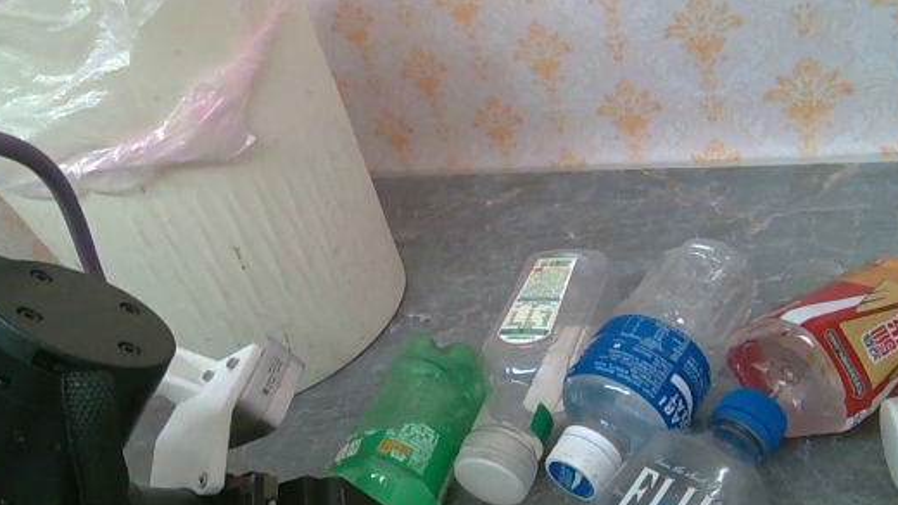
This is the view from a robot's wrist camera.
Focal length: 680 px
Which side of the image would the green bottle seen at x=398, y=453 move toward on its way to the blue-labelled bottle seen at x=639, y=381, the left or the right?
Right
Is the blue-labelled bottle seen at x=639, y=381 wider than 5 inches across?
No
